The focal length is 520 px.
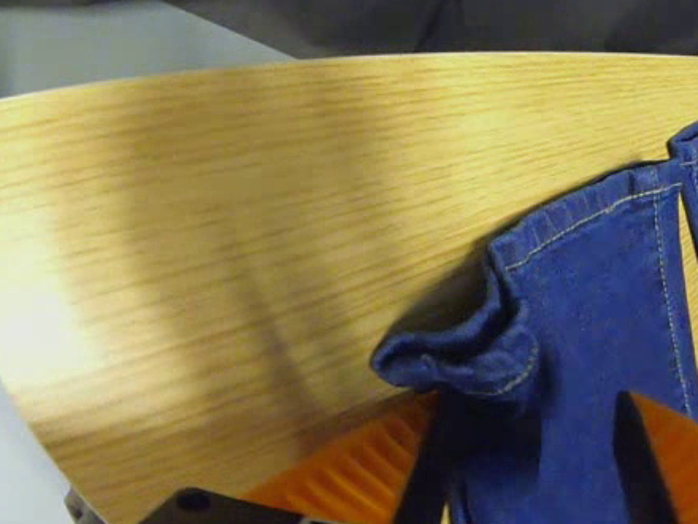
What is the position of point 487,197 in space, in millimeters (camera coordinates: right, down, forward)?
(44, -23, 157)

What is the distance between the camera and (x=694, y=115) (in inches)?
9.31

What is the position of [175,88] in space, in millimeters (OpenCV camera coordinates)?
(-44, -43, 110)

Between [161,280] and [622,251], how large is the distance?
17.5 cm

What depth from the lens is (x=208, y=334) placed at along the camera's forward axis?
117 mm

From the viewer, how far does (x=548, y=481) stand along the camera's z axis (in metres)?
0.156

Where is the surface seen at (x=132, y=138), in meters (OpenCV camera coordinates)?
(-0.052, -0.028, 0.107)

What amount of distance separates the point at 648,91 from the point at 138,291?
24.5 cm

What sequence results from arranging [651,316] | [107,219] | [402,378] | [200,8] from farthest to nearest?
[200,8]
[651,316]
[402,378]
[107,219]

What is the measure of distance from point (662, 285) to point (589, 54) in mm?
128

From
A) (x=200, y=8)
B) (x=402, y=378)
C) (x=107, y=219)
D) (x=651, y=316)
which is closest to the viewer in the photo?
(x=107, y=219)

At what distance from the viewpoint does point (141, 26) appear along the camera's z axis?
0.741m

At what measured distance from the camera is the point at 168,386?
0.112m

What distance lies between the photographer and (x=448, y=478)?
118mm

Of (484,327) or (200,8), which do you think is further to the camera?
(200,8)

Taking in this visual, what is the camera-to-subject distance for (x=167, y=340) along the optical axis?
112 mm

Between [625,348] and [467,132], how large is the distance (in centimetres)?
12.3

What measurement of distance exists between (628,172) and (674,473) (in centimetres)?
15.2

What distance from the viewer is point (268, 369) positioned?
12.4cm

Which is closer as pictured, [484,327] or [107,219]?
[107,219]

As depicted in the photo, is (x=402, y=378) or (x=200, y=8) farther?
(x=200, y=8)

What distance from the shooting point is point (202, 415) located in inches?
4.54

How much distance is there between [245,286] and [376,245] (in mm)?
39
